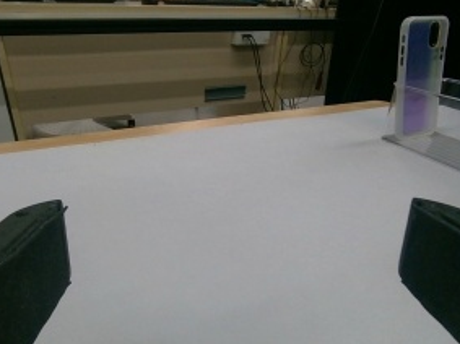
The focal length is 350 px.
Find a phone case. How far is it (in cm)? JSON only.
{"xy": [421, 46], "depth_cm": 42.7}
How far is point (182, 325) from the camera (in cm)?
19.9
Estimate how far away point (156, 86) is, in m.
1.52
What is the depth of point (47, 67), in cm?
131.4
